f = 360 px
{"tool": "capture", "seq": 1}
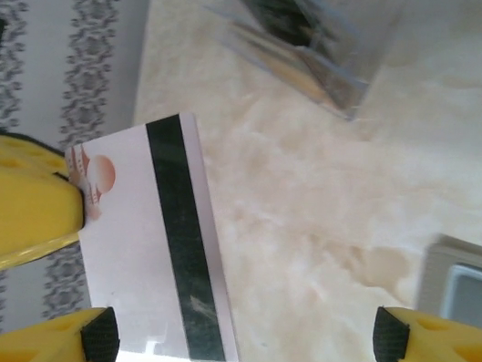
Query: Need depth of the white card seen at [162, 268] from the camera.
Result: 0.108 m
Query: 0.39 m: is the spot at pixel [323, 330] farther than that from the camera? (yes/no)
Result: no
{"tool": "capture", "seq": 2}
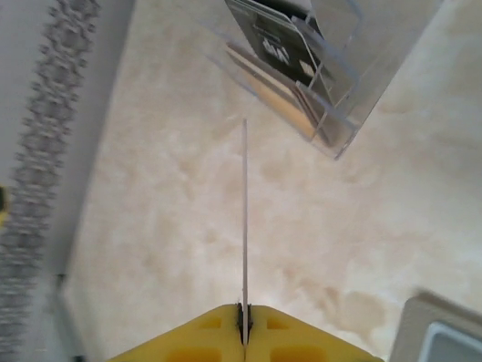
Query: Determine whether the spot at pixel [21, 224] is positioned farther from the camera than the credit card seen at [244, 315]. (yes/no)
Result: yes
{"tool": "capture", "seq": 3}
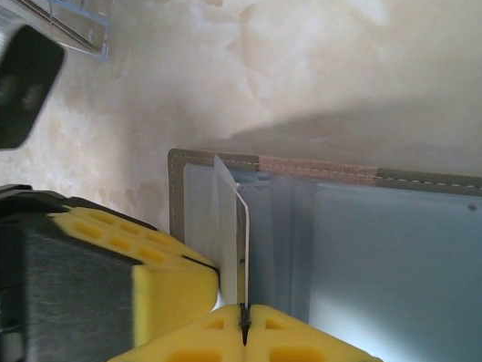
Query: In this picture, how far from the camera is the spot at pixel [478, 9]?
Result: 0.085 m
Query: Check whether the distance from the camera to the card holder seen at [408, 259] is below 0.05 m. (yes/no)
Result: no
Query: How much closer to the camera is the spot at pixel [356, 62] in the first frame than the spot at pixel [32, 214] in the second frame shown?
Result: 0.398 m
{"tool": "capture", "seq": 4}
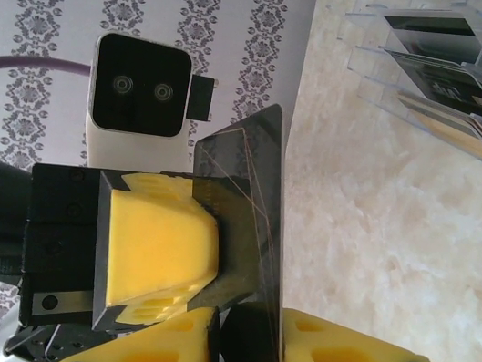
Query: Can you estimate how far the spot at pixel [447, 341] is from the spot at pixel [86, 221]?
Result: 0.266 m
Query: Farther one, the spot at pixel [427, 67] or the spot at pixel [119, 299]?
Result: the spot at pixel [427, 67]
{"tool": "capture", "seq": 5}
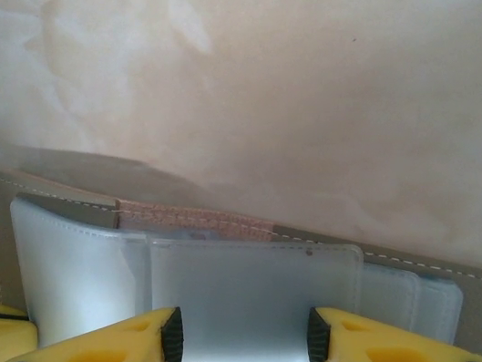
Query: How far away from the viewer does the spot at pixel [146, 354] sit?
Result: 0.066 m
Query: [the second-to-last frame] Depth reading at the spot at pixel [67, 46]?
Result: 0.642 m
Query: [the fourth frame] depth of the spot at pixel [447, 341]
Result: 0.261 m
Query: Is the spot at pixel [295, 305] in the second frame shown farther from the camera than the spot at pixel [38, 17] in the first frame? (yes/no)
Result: no
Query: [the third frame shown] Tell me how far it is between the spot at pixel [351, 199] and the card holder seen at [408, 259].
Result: 0.023 m
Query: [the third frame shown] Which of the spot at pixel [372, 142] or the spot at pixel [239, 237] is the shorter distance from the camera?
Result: the spot at pixel [372, 142]
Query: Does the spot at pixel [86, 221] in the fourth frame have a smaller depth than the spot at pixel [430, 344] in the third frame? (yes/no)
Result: no
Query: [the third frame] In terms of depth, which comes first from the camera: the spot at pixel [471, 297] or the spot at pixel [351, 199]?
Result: the spot at pixel [471, 297]
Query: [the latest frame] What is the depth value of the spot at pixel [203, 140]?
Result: 0.101 m
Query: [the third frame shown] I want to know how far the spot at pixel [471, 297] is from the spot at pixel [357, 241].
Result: 0.032 m
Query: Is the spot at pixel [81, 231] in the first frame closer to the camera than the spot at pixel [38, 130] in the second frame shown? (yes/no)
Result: yes
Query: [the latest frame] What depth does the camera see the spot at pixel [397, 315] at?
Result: 0.089 m
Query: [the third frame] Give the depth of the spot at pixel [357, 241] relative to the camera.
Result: 0.106 m
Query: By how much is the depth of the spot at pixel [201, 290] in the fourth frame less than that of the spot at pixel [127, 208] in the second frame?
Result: 0.361 m
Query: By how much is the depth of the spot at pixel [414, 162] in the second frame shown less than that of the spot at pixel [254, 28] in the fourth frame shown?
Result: 0.523 m
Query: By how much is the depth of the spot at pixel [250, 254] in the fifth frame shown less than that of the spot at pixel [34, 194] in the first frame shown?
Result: 0.022 m
